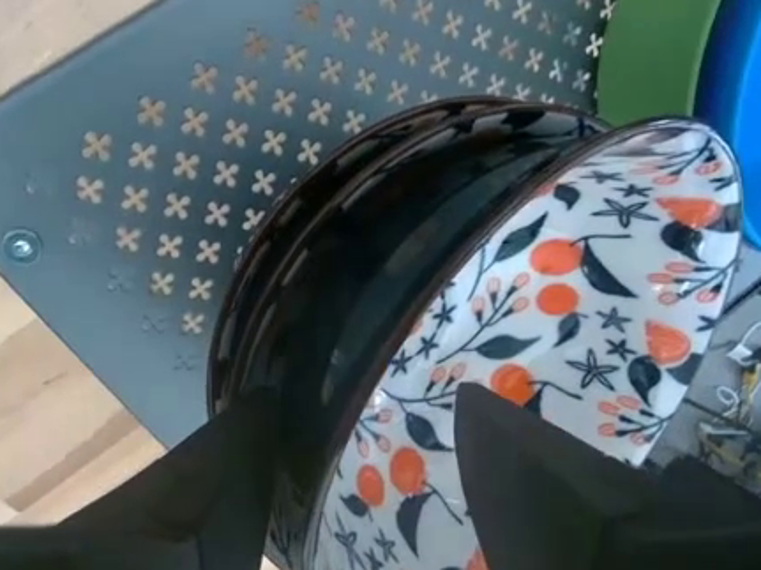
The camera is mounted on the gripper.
> To move the floral mini bowl seen at x=564, y=313 closer to the middle of the picture, which way would it have to go, right or left?
left
> If you kept only the pixel columns with index above width / 2, would the part of the matt grey perforated metal tray seen at x=110, y=177 still be visible?
no
